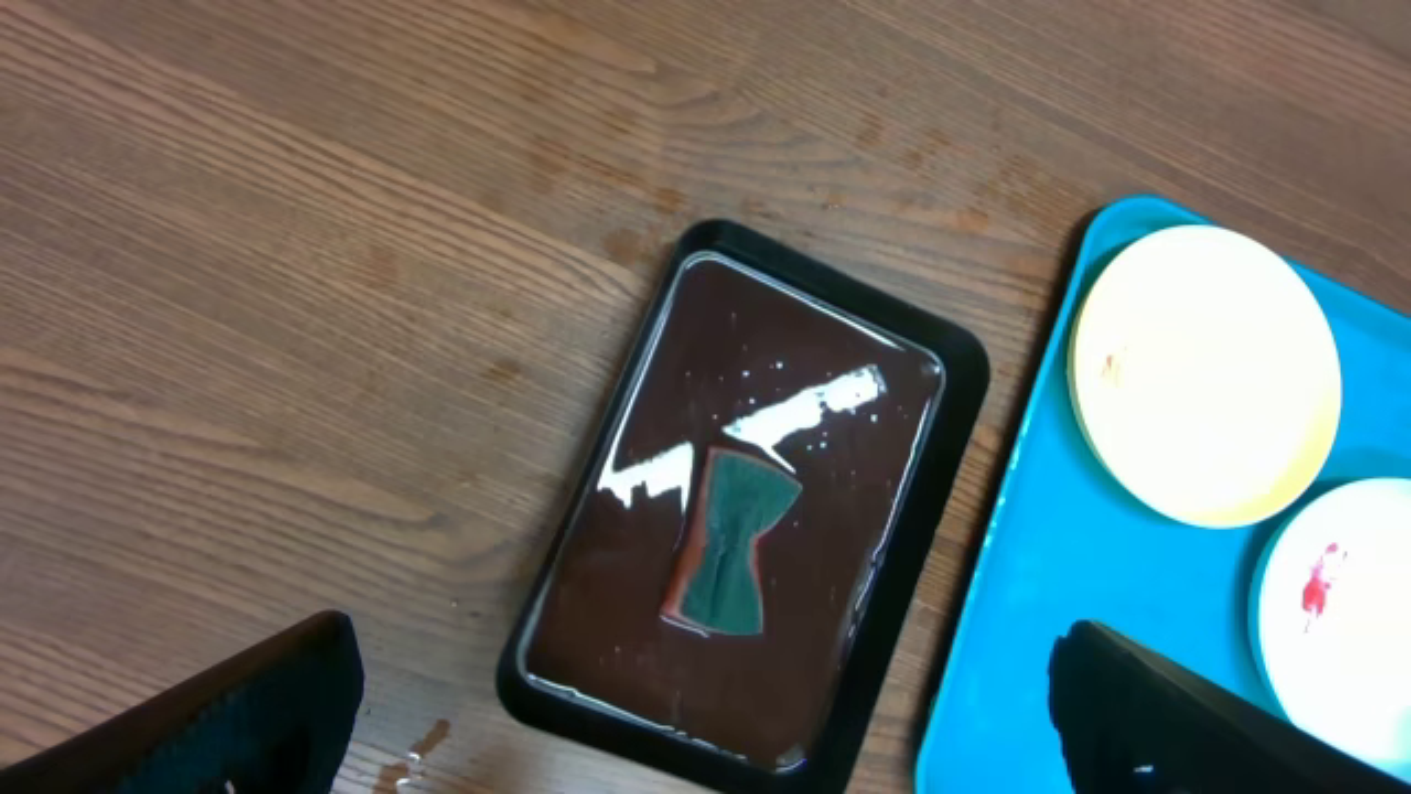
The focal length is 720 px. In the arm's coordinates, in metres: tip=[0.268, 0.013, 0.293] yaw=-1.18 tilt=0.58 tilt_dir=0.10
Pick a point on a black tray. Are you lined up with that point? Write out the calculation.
Black tray: at (561, 713)
Going straight down, the gripper lands at: (602, 514)
Error right in the picture: about -0.019 m
Error up in the picture: about -0.104 m
Picture right, in the arm's axes = (cos(yaw), sin(yaw)) = (cos(-1.18), sin(-1.18)) = (0.381, -0.925)
Picture up, in the arm's axes = (-sin(yaw), cos(yaw)) = (0.925, 0.381)
Move = error right * picture right + error up * picture up = -0.019 * (0.381, -0.925) + (-0.104) * (0.925, 0.381) = (-0.103, -0.022) m
Target = tip + move = (0.268, 0.013) + (-0.103, -0.022) = (0.165, -0.009) m
Distance to move = sqrt((-0.103)^2 + (-0.022)^2) = 0.105 m
Lined up (within 0.02 m)? 0.105 >= 0.02, so no
